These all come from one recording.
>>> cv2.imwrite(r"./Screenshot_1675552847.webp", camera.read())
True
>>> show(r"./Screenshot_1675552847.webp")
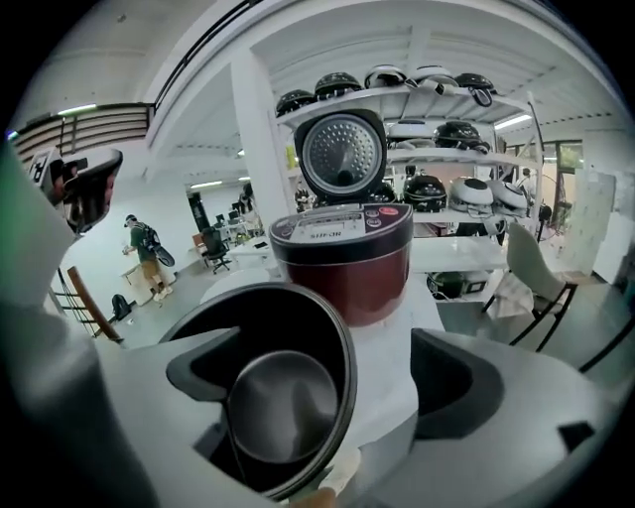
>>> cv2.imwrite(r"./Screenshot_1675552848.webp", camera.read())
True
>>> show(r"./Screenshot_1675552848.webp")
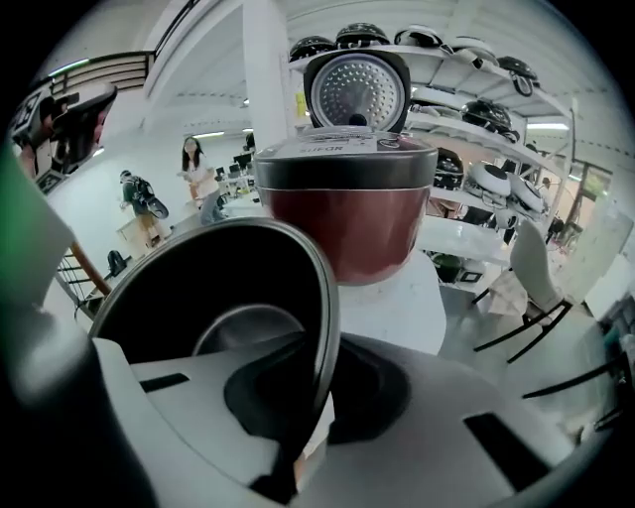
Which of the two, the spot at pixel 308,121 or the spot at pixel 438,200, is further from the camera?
The spot at pixel 438,200 sits farther back.
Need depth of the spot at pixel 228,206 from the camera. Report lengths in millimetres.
I'd estimate 1750mm.
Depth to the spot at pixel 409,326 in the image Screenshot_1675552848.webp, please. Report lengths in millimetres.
Its depth is about 200mm.
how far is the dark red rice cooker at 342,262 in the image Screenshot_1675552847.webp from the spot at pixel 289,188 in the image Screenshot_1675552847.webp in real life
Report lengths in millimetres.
The distance is about 1137mm.
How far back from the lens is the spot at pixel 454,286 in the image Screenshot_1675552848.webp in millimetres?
It's 1218mm away.
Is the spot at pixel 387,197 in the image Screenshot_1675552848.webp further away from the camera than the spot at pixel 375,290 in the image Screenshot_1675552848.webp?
No.
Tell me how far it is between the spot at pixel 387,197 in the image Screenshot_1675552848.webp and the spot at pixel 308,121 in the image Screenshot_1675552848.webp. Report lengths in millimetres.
About 1094mm, straight-line.
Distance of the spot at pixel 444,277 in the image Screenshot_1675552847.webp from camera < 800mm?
No.
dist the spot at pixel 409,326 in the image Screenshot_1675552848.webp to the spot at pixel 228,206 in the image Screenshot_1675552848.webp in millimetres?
Around 2205mm.
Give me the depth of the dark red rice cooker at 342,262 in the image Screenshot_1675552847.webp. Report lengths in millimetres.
Its depth is about 159mm.
